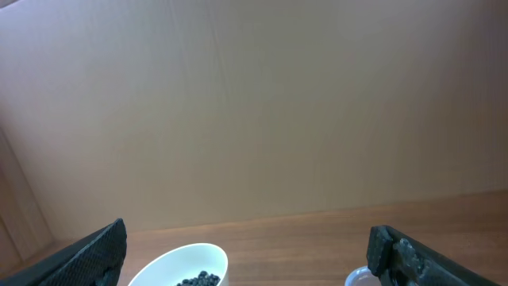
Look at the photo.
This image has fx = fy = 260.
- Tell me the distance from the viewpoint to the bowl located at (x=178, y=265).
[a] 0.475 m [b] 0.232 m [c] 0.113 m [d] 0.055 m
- [a] 0.475 m
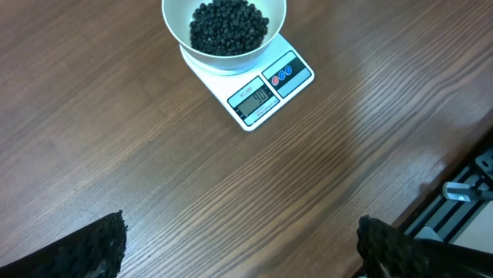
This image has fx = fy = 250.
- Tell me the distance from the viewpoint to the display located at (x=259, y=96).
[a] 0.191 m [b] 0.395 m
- [b] 0.395 m
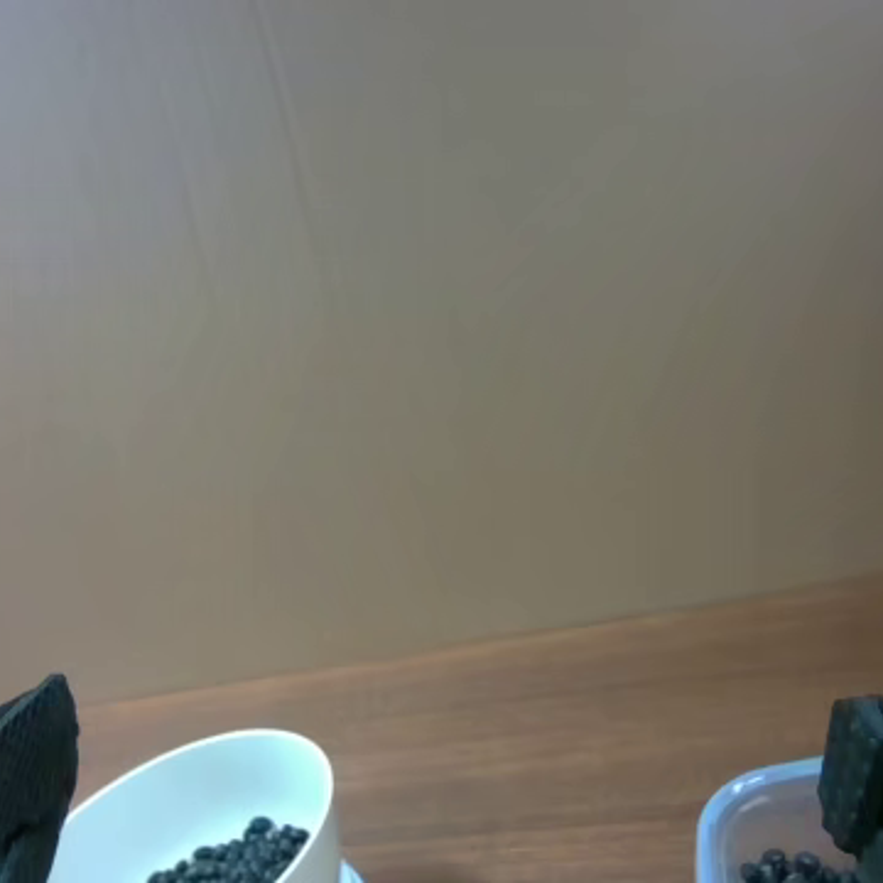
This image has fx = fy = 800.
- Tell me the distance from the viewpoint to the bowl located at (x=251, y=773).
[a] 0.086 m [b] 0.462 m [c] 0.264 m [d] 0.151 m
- [b] 0.462 m
